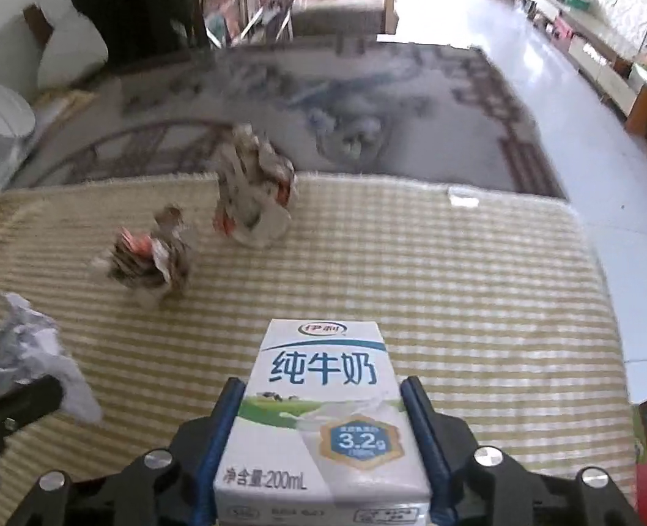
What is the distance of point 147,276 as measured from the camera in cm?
23.7

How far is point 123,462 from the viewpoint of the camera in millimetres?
193

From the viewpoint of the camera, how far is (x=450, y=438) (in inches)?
3.26

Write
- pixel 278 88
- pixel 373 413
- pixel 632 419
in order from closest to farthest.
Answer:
1. pixel 373 413
2. pixel 632 419
3. pixel 278 88

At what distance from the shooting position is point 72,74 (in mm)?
529

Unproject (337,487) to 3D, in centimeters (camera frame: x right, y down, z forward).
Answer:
(0.3, 4.9, 7.3)

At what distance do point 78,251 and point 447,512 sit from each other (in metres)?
0.355

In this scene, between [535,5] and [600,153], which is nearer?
[600,153]

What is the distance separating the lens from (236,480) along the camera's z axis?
0.073 metres

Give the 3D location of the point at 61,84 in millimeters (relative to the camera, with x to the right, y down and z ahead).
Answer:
(-494, -352, 529)

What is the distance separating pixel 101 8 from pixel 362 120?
64.0 centimetres

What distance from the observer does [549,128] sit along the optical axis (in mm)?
1607

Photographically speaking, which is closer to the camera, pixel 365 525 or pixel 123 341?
pixel 365 525

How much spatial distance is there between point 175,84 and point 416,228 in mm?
422

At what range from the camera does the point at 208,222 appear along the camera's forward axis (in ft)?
1.003

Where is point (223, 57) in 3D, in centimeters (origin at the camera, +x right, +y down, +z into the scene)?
(-15.6, -32.9, 52.0)

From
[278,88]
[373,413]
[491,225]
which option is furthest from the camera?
[278,88]

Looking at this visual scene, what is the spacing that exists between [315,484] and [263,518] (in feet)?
0.051

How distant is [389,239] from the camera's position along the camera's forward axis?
282 mm

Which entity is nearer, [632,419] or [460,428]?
[460,428]

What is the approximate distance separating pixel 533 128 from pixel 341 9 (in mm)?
1625

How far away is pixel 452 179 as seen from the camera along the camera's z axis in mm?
321

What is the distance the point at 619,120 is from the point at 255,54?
2392 millimetres
